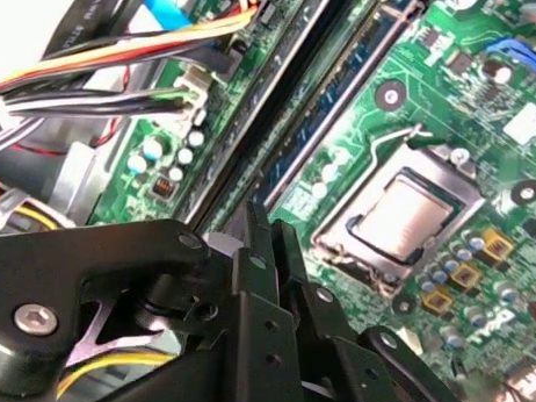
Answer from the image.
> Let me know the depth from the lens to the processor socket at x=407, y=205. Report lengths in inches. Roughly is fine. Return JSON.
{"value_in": 8}
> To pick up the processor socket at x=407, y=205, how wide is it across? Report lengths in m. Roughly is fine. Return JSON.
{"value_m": 0.07}
